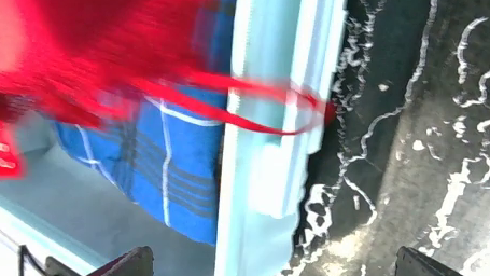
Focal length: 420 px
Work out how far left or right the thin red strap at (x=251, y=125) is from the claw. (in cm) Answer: From here, 1.2cm to the left.
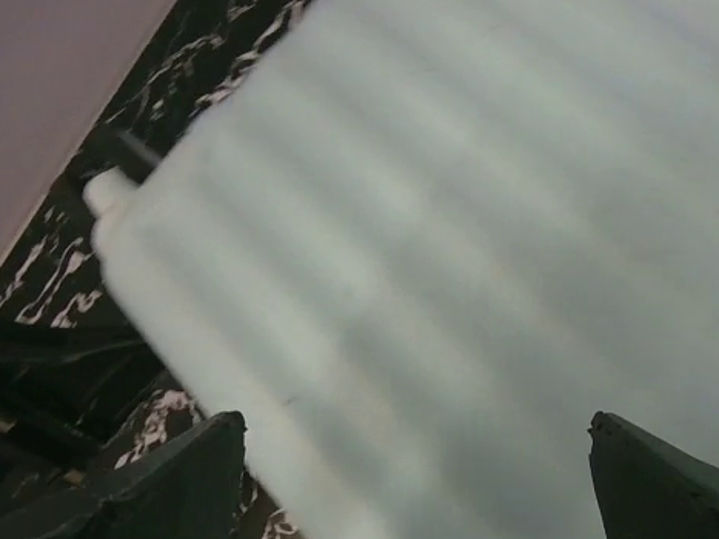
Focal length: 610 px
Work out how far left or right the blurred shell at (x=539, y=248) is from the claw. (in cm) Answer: From here, 4.2cm to the right.
